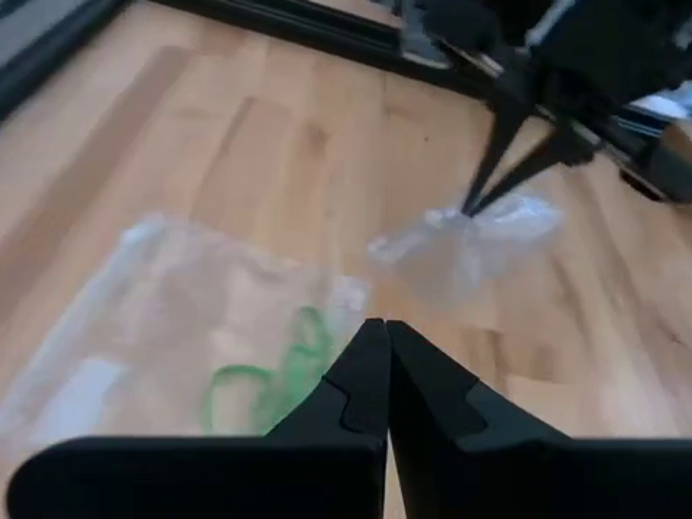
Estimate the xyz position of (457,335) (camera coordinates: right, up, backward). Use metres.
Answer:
(0.073, -0.049, -0.303)

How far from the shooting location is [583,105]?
26.5cm

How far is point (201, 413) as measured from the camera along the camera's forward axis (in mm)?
229

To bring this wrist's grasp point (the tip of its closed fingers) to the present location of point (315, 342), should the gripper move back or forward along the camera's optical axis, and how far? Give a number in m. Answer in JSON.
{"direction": "forward", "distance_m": 0.160}

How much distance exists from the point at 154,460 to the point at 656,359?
0.391 m

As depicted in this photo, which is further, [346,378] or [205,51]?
[205,51]

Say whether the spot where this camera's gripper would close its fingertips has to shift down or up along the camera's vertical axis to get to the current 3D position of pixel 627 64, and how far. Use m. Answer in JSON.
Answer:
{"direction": "up", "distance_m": 0.118}

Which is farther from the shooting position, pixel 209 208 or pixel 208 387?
pixel 209 208

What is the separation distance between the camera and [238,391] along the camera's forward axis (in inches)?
9.46

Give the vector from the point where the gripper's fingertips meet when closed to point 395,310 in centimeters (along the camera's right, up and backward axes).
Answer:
(2.2, -1.3, -19.4)

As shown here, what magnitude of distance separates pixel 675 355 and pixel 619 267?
0.084m

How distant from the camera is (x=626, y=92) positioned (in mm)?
235

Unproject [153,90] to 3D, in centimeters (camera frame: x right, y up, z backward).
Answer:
(-16.0, 14.1, -38.8)

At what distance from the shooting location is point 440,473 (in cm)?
6.5

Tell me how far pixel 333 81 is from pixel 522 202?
22.1cm

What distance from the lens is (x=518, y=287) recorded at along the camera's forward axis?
348 millimetres

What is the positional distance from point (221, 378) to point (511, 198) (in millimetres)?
303

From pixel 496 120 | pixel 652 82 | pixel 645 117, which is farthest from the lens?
pixel 645 117

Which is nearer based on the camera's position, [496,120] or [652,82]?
[652,82]

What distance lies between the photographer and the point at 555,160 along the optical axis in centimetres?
27.7

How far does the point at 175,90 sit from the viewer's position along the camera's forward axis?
0.396m

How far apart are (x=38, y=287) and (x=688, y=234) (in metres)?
0.552

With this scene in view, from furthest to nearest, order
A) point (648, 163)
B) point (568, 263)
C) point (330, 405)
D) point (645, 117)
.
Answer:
point (645, 117)
point (568, 263)
point (648, 163)
point (330, 405)

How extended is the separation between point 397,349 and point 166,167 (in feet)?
0.962

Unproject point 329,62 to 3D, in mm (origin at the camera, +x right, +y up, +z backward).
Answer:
(-18, 209, -496)

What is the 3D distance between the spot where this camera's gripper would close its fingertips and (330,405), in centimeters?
4.6

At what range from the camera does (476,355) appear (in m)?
0.297
